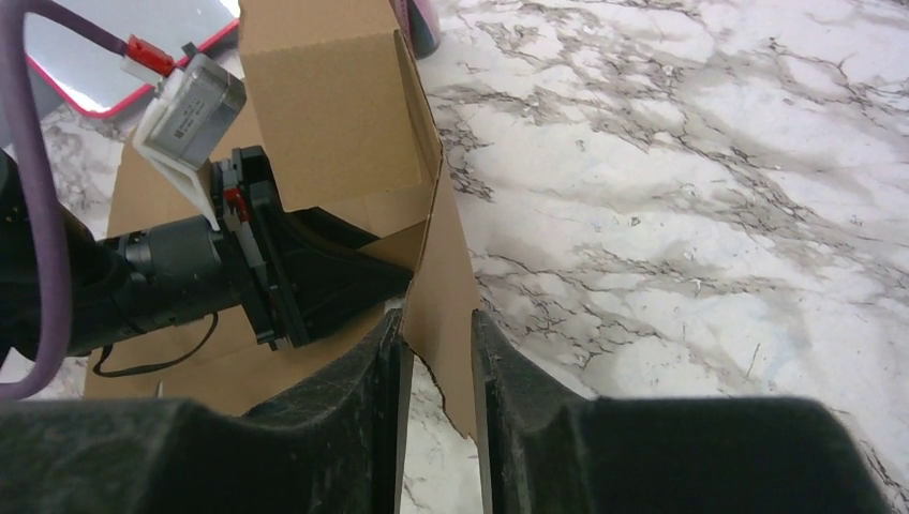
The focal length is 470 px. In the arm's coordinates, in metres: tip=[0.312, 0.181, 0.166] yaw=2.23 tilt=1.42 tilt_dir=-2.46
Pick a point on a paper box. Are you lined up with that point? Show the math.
Paper box: pixel (336, 115)
Going straight down, the gripper lands at: (502, 421)
Error right in the image ~ -0.036 m
Error up in the image ~ 0.075 m
Image right, in the arm's axes = (cos(yaw), sin(yaw)) = (cos(2.23), sin(2.23)) = (-0.612, 0.790)
Image up, in the arm's axes = (-sin(yaw), cos(yaw)) = (-0.790, -0.612)
Move = error right * image right + error up * image up = -0.036 * (-0.612, 0.790) + 0.075 * (-0.790, -0.612) = (-0.037, -0.074) m
New position = tip + move = (0.312, 0.181) + (-0.037, -0.074) = (0.275, 0.107) m
Length of the move = sqrt((-0.037)**2 + (-0.074)**2) = 0.083 m
Lined up (within 0.02 m)? 0.083 >= 0.02, so no
